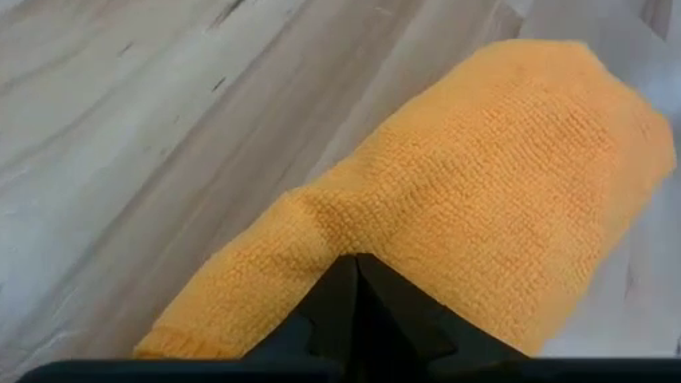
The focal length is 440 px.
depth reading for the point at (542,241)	4.6 inches
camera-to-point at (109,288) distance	3.8 inches
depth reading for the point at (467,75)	5.3 inches
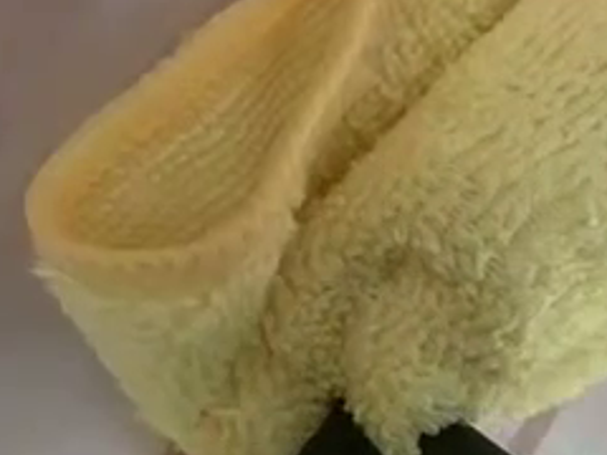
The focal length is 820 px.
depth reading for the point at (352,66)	3.8 inches
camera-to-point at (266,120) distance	3.7 inches
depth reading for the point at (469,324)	3.7 inches
